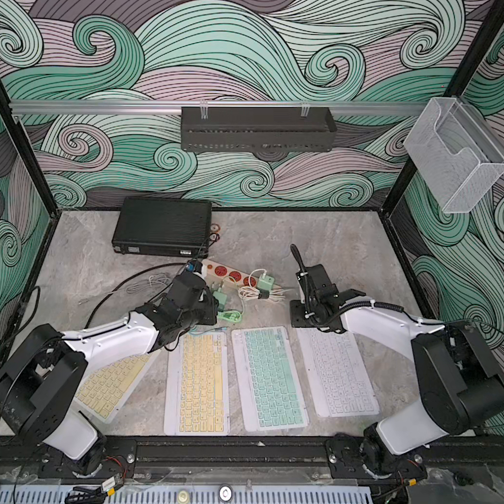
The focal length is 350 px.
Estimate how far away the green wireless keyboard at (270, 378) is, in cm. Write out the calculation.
Endpoints: (240, 382), (299, 373)
True size ≈ 14.8 cm
Apparent size = √((299 - 240)² + (382 - 373)²) = 60 px
Distance = focal length · true size / apparent size = 350 · 14.8 / 60 = 86.3 cm
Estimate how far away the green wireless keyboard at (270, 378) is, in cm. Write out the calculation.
Endpoints: (262, 326), (278, 430)
True size ≈ 24.3 cm
Apparent size = √((278 - 262)² + (430 - 326)²) = 105 px
Distance = focal length · true size / apparent size = 350 · 24.3 / 105 = 81.0 cm
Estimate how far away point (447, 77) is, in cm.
91.9
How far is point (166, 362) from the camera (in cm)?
88.5
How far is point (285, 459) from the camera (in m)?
0.76
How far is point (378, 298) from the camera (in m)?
1.02
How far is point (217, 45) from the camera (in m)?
0.86
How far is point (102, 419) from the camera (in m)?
0.80
